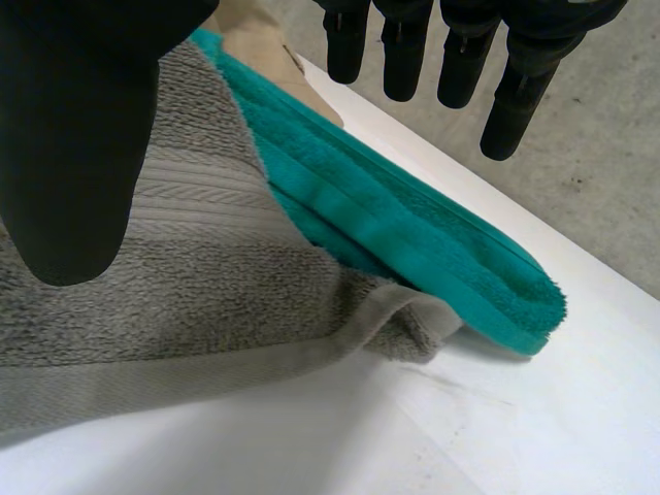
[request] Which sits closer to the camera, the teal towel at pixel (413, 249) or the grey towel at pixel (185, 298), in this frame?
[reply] the grey towel
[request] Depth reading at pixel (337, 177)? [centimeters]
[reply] roughly 22.7 centimetres
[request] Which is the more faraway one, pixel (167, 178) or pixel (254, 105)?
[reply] pixel (254, 105)
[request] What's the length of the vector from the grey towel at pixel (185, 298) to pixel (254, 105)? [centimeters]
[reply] roughly 11.6 centimetres
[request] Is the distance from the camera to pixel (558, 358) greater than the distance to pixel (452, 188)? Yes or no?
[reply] no
